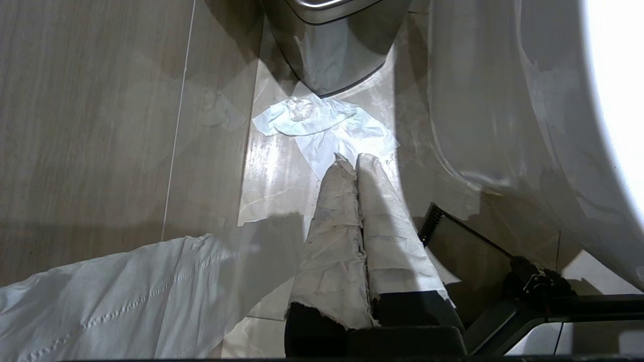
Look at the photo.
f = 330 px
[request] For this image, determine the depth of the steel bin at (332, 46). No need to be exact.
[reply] It's roughly 417 millimeters from the lens.
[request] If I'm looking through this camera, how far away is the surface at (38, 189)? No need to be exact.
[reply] About 199 millimeters from the camera.
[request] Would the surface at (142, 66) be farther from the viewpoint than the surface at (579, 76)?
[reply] Yep.
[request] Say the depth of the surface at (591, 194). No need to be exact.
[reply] That's 226 millimeters.
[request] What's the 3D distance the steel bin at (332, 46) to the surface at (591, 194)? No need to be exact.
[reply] That's roughly 318 millimeters.
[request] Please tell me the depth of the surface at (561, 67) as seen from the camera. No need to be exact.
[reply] 228 millimeters from the camera.
